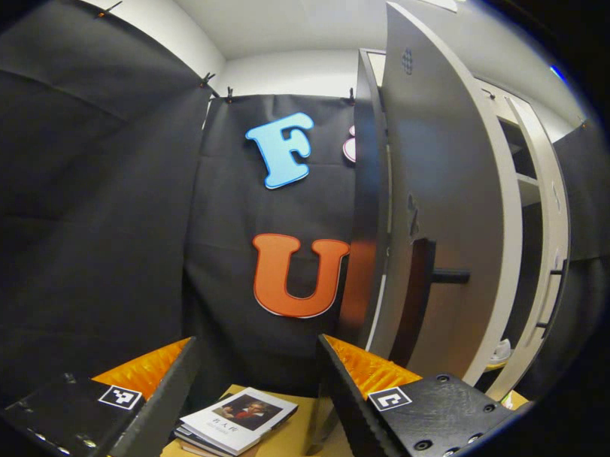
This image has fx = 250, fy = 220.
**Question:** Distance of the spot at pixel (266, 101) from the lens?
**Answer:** ~1048 mm

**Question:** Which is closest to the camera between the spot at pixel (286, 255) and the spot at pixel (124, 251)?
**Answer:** the spot at pixel (124, 251)

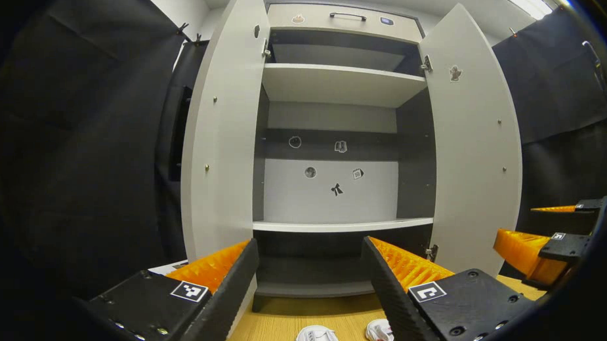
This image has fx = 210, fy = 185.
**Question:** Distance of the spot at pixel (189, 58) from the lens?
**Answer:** ~1013 mm

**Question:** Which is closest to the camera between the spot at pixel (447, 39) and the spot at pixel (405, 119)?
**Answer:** the spot at pixel (447, 39)

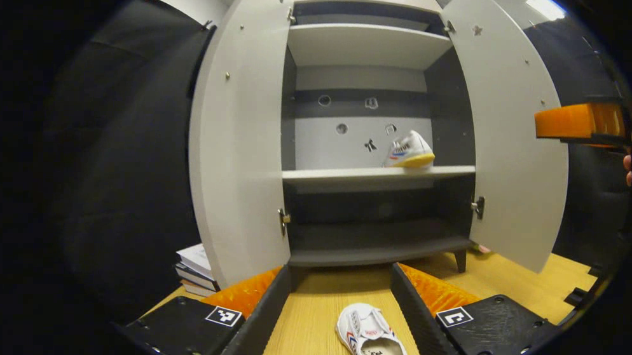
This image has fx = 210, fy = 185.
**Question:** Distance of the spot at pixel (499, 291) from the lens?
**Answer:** ~284 mm

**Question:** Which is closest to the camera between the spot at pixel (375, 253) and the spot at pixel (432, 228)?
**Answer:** the spot at pixel (375, 253)

